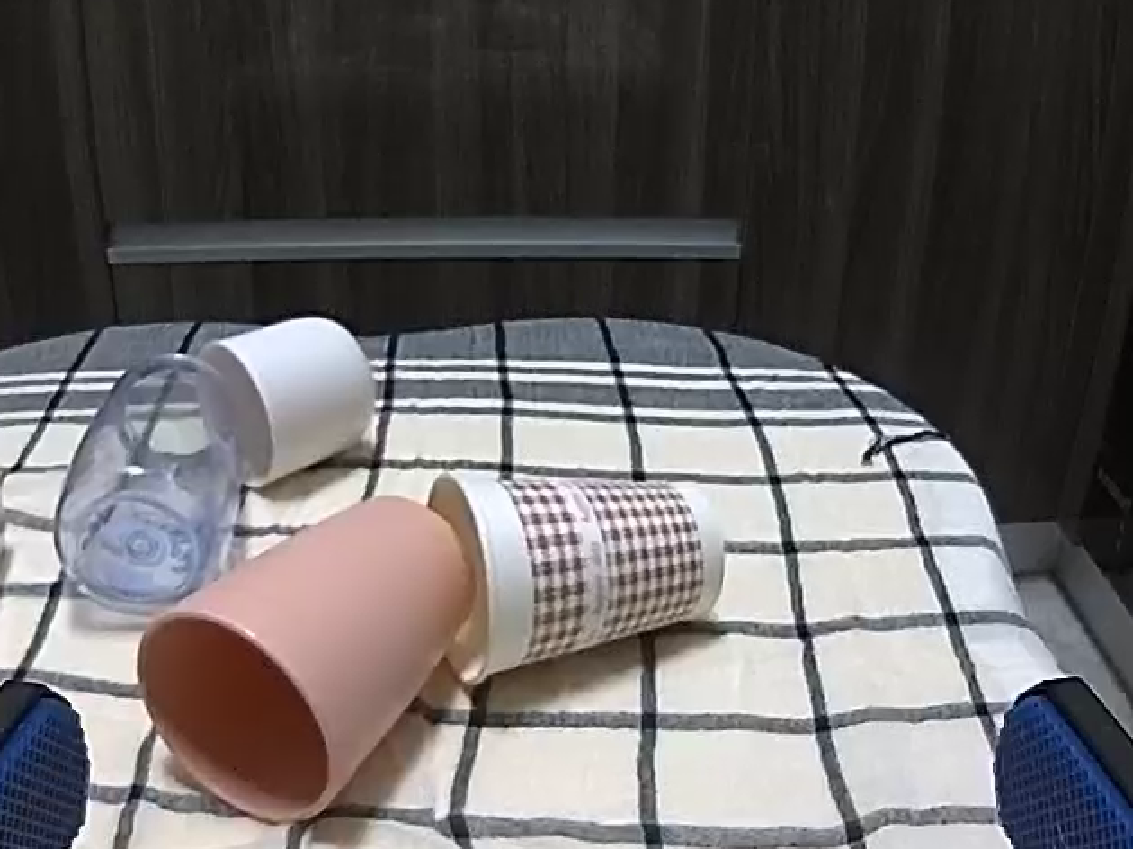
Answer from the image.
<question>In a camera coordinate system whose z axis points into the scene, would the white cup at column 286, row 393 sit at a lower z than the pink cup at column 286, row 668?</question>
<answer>no</answer>
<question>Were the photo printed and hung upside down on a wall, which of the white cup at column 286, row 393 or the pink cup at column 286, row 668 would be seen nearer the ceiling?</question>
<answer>the pink cup</answer>
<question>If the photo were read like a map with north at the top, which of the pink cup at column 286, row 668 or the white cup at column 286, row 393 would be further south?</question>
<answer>the pink cup</answer>
